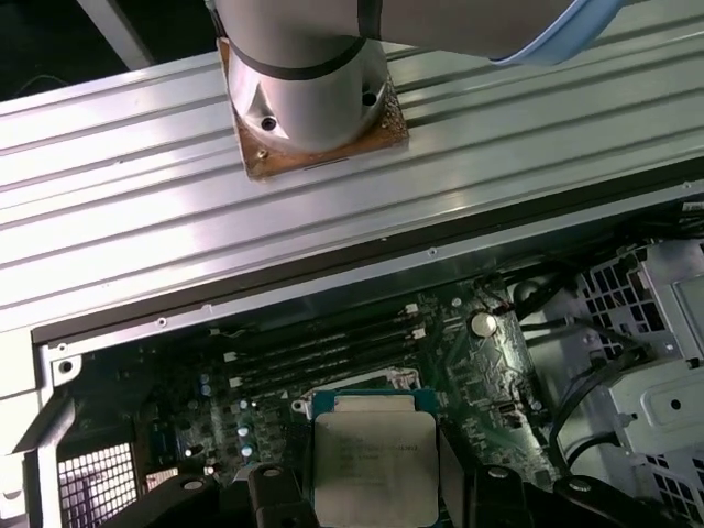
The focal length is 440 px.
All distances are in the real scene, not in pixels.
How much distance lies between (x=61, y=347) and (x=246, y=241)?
0.673 feet

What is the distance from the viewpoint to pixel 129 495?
0.290 m

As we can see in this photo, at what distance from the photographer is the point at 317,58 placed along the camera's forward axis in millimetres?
314

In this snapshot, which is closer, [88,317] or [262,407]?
[88,317]

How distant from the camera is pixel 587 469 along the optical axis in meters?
0.343

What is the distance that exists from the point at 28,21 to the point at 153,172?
155.2 cm

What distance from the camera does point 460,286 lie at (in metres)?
0.365

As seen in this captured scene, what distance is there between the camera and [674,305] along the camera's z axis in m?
0.278

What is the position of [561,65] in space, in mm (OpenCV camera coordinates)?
(211, -202, 430)

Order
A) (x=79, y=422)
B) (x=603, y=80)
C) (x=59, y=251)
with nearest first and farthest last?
(x=79, y=422), (x=59, y=251), (x=603, y=80)

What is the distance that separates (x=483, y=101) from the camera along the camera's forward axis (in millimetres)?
428

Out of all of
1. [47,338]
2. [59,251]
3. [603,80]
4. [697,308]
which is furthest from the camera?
[603,80]

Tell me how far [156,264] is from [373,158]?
0.733 feet

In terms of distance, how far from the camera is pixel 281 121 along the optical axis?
0.375 metres

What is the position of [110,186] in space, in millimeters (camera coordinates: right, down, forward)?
(-230, -79, 416)

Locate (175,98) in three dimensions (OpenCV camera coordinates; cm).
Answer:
(-17.6, -17.1, 43.7)

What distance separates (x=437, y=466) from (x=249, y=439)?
0.230 m

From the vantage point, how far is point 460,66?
0.438m

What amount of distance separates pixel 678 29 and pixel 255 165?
17.54 inches

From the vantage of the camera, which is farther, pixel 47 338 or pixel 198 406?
pixel 198 406

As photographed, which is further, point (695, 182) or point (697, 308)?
point (697, 308)

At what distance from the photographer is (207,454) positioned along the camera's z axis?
33.6 cm

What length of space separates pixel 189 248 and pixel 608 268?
0.349 m
